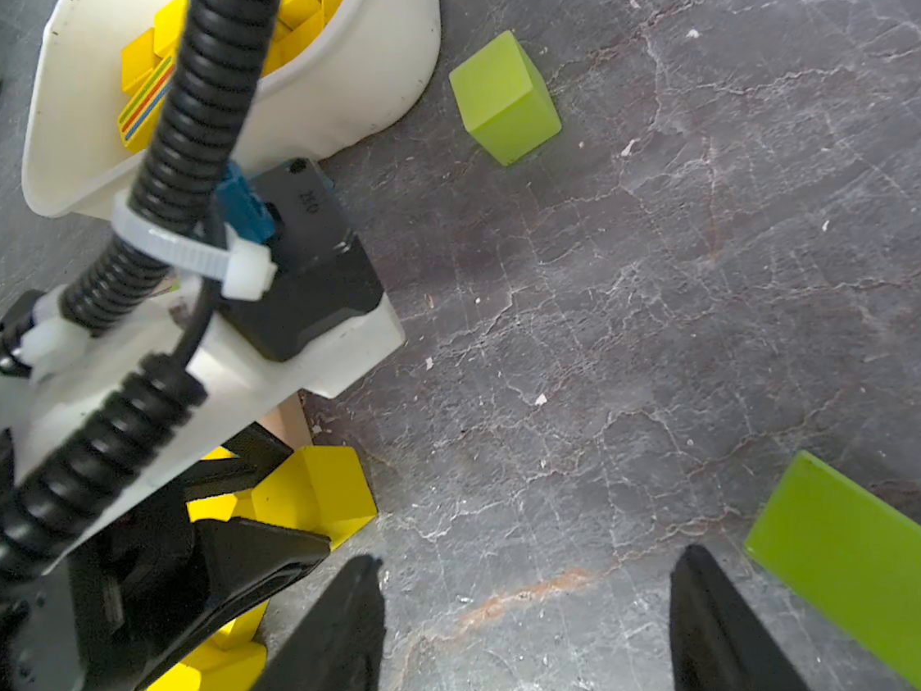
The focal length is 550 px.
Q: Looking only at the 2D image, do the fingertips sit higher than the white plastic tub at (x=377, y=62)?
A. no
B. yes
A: A
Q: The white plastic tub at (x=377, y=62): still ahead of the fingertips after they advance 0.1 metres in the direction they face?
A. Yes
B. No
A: A
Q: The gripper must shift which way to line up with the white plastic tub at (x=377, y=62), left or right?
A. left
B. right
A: A
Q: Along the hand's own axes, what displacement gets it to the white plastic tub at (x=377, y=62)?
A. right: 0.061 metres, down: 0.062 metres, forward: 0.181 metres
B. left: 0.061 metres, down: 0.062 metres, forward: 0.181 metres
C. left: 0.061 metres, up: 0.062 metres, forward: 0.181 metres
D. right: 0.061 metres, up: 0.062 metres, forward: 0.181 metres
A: C
